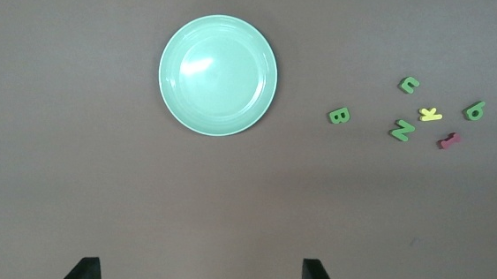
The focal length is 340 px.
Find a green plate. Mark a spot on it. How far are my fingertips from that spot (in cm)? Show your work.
Where the fingertips would meet: at (201, 277), depth ≈ 16.4 cm
Green plate: at (218, 65), depth ≈ 59.0 cm
Ahead = object depth − fingertip depth = 59.0 − 16.4 = 42.6 cm
Right of the fingertips ≈ 0.3 cm
Down from the fingertips ≈ -20.5 cm
Distance = √(ahead² + right² + down²) = √(42.6² + 0.3² + (-20.5)²) = 47.3 cm
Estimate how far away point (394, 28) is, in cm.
56.7
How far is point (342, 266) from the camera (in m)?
0.65
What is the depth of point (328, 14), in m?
0.57
